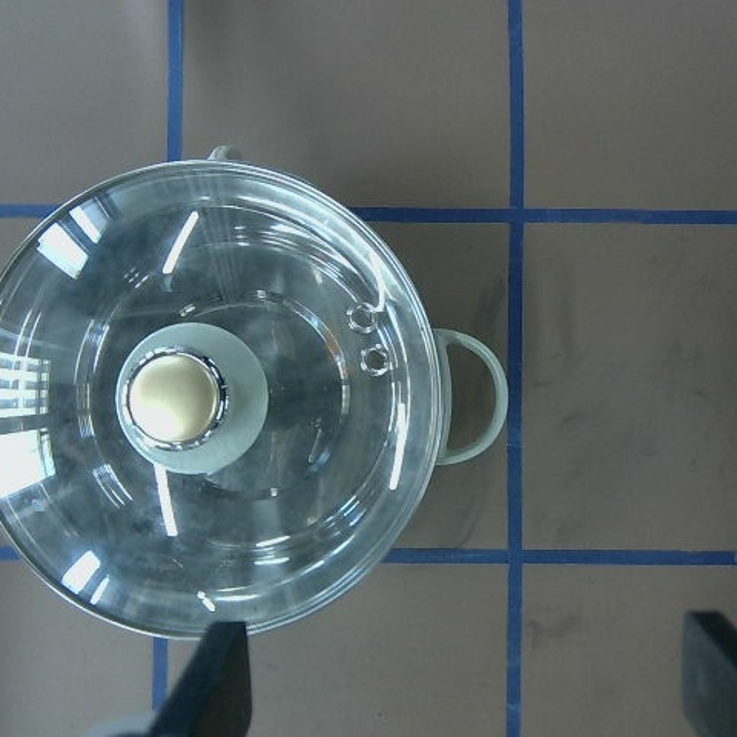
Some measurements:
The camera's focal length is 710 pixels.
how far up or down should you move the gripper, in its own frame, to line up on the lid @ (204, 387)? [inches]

1.4 inches up

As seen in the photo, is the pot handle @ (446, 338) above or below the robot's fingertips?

above

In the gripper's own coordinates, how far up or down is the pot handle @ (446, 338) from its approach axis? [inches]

2.1 inches up

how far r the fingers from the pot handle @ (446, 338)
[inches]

10.0 inches

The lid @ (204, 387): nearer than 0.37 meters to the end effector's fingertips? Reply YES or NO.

YES

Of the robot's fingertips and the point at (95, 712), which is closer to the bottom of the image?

the point at (95, 712)

